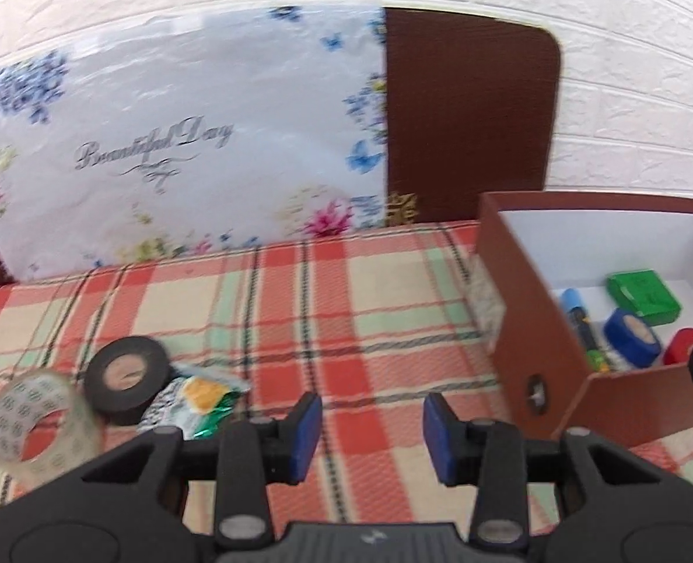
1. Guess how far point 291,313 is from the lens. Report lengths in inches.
14.4
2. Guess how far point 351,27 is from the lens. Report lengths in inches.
14.3
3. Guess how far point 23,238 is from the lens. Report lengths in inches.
16.1
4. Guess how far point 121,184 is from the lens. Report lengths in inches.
15.9
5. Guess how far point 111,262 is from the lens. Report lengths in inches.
17.9
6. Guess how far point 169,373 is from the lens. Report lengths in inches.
11.7
